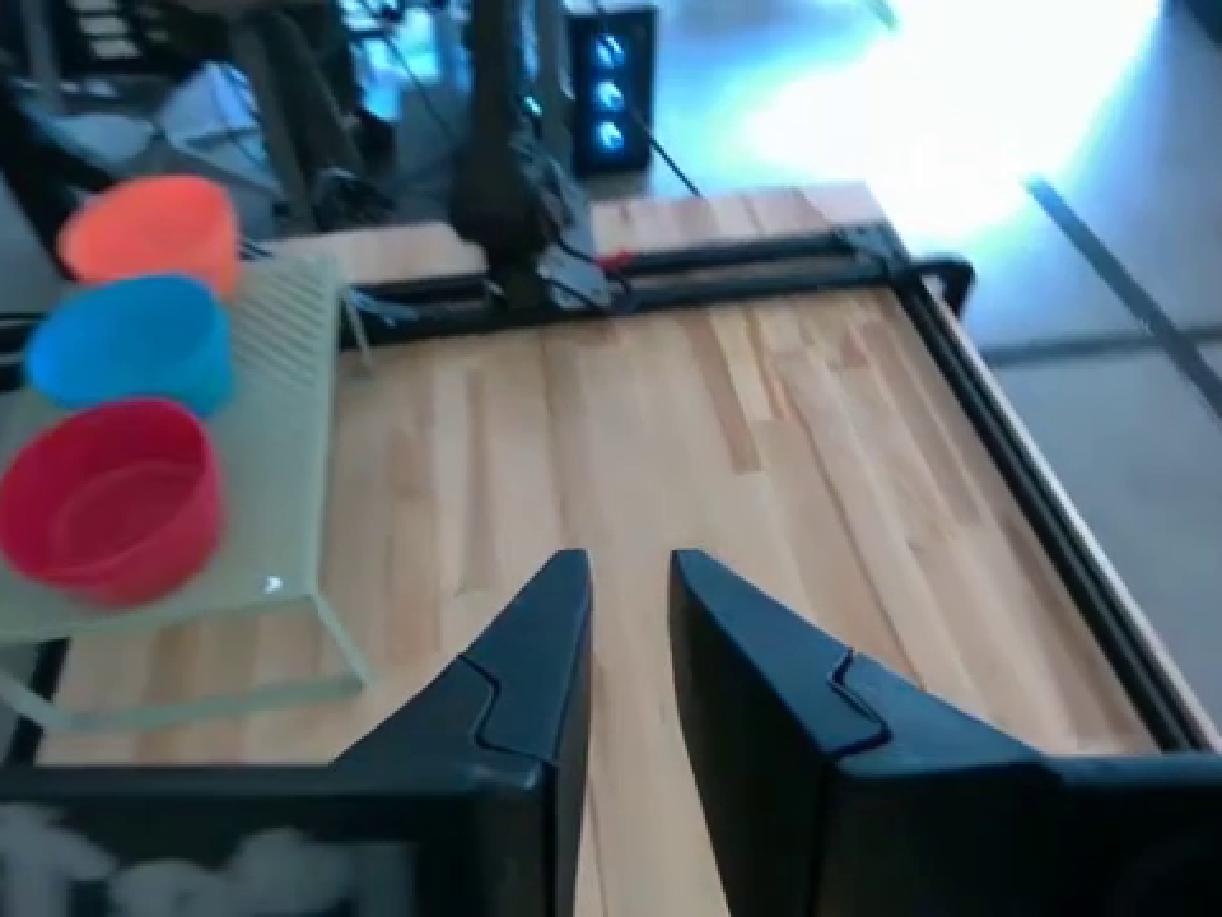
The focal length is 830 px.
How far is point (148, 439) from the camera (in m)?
0.49
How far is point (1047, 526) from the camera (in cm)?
61.5
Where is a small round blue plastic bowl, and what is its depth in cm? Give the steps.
Position in the image: (128, 342)
Edges: (33, 337), (231, 348)
Size in pixels = sqrt((231 - 33)^2 + (348 - 337)^2) = 198 px
Real size ≈ 12.1 cm
Distance from the camera = focal length * real size / size in pixels = 830 * 12.1 / 198 = 50.7 cm
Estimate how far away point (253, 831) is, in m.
0.03
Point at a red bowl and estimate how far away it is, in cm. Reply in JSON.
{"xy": [105, 497], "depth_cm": 49.9}
